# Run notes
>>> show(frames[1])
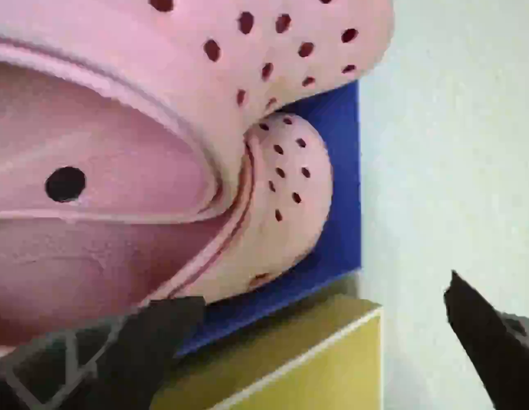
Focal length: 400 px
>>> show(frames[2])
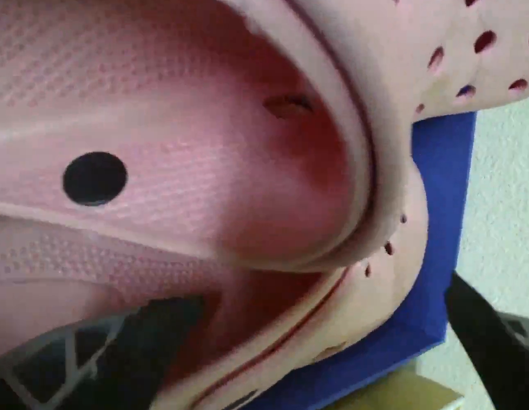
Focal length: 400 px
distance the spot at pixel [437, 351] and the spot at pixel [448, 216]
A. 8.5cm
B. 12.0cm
B.
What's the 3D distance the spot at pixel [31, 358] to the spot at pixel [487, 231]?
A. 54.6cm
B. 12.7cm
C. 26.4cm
C.
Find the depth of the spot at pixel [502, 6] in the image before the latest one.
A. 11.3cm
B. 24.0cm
B.
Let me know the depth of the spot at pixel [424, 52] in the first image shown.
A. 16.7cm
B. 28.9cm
B.
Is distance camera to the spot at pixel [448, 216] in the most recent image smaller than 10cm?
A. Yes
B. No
B.
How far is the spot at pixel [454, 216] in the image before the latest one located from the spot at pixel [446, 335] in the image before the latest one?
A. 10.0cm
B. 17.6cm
A.
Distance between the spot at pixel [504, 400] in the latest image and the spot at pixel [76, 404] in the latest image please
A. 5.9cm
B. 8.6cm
B.
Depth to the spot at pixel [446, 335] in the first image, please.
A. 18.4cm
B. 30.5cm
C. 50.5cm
B.
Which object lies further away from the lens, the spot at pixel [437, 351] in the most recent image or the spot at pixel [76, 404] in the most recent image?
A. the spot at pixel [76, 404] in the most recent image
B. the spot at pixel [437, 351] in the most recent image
B.
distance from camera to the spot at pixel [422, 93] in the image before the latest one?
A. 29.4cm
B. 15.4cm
A.
